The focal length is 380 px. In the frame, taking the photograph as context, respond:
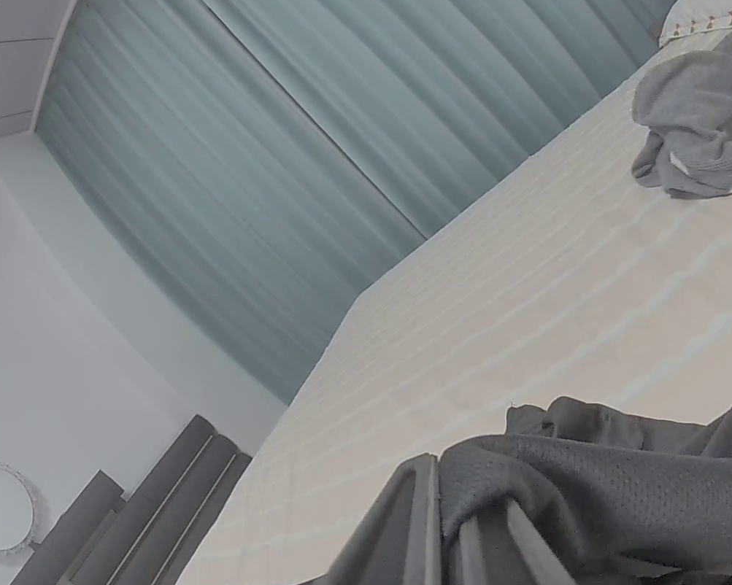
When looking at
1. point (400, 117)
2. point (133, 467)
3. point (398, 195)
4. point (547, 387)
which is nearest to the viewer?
point (547, 387)

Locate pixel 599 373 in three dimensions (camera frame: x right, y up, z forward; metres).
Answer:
(0.197, -0.074, 0.282)

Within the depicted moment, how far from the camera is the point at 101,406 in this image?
84.00 inches

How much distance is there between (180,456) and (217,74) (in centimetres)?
205.3

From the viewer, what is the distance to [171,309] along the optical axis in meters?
2.47

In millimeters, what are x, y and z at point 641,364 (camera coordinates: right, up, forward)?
(216, -62, 249)

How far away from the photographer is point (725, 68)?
288mm

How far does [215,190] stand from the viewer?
1972 millimetres

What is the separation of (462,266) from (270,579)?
669 mm

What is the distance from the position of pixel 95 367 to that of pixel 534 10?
3.07m

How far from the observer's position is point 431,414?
459 millimetres

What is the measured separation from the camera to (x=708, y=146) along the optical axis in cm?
26.8

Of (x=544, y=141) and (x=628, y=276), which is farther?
(x=544, y=141)

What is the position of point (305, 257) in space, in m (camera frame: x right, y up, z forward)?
(-0.323, 0.184, 2.008)

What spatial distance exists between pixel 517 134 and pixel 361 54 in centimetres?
74.6

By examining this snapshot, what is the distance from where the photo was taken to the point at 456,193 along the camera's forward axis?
1598mm

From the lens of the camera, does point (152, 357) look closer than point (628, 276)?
No

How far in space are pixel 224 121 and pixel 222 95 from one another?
0.13m

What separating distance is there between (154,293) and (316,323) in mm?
1171

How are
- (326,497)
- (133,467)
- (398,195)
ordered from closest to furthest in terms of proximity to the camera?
(326,497), (398,195), (133,467)

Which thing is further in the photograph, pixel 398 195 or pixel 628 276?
pixel 398 195

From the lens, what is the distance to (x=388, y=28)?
4.403 feet

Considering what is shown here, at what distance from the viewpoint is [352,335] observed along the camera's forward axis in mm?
1155
